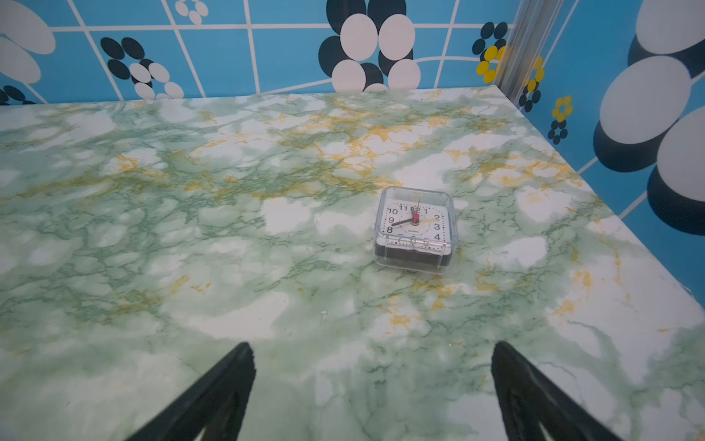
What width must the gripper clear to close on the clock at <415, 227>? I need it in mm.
about 59 mm
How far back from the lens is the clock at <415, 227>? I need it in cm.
about 18.7 cm
